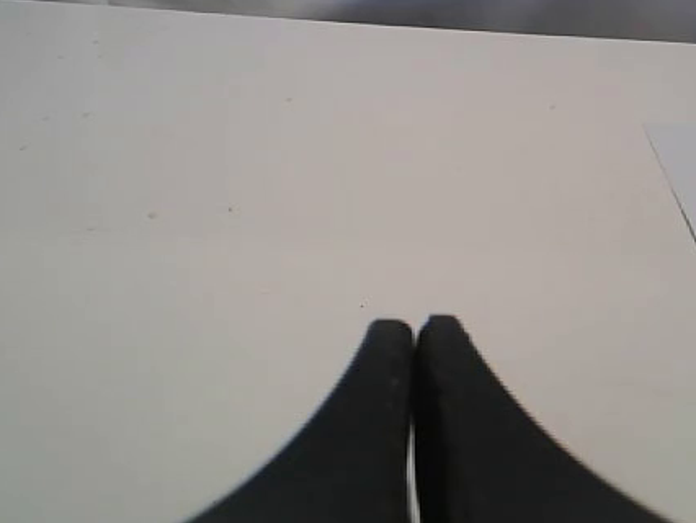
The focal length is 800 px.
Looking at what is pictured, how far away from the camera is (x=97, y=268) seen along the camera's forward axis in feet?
1.387

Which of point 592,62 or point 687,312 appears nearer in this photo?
point 687,312

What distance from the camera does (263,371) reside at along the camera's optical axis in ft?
1.199

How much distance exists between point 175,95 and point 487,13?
39.7 centimetres

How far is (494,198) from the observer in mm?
469

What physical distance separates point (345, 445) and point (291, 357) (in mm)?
287

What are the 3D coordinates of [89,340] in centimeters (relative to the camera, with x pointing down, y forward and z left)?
(3.5, 38.3, 11.7)

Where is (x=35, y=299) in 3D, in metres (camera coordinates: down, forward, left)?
(0.017, 0.405, 0.149)

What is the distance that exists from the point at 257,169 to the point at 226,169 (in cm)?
1.9

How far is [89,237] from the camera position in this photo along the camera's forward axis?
44.2 cm

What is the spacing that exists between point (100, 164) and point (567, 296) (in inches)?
11.38

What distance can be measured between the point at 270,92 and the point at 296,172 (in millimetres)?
112

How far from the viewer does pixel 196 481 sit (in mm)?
323

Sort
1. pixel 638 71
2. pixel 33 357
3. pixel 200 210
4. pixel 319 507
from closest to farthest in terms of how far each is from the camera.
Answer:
pixel 319 507, pixel 33 357, pixel 200 210, pixel 638 71

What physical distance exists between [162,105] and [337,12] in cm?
33.5

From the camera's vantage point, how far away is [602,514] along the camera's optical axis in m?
0.071

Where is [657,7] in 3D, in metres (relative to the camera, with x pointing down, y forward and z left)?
(-0.271, 0.822, -0.330)

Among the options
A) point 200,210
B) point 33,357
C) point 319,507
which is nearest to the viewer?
point 319,507

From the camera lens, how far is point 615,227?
1.462 feet

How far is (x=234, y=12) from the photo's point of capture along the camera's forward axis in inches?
33.32

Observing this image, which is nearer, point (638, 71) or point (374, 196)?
point (374, 196)

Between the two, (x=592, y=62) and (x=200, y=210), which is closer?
(x=200, y=210)

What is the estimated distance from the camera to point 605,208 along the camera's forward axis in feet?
1.513
